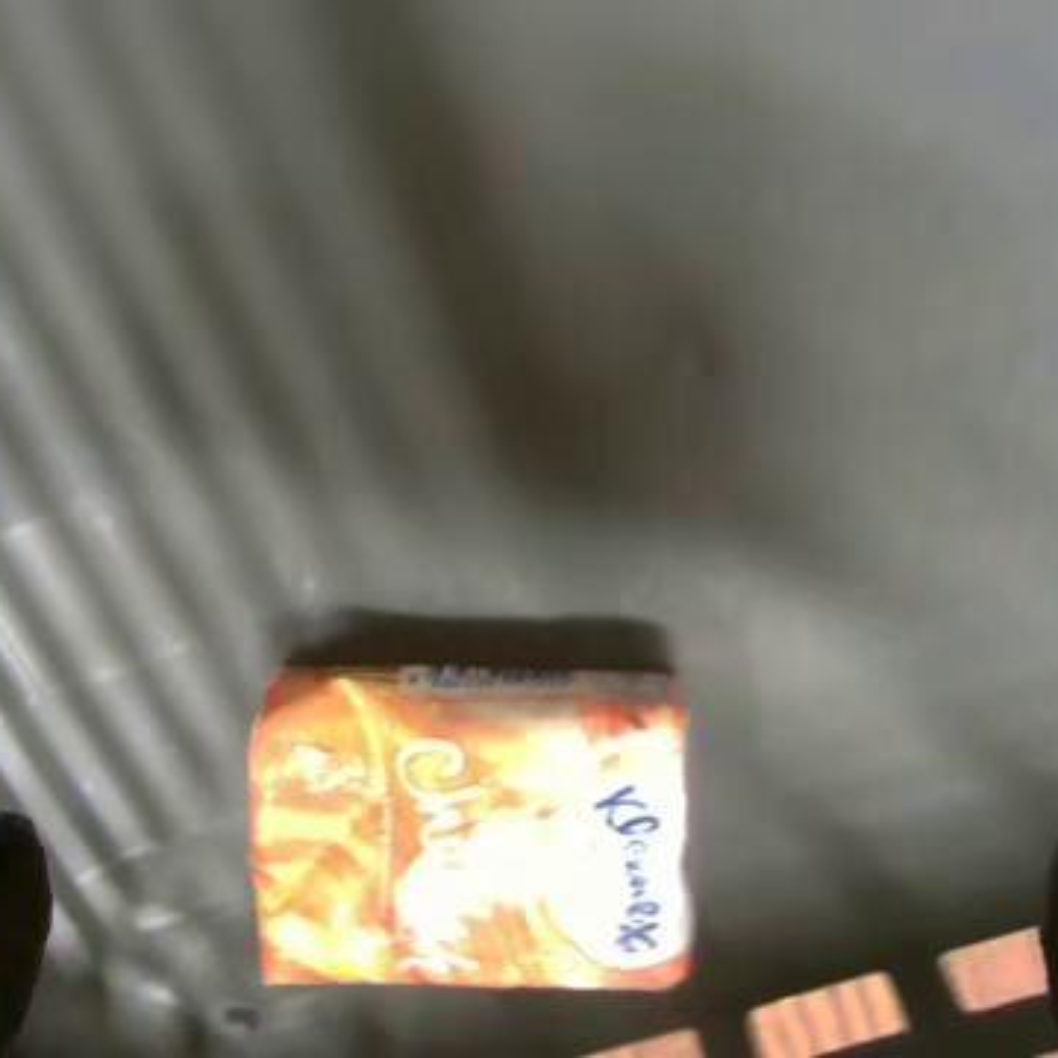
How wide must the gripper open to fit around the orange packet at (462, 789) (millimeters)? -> 72 mm.
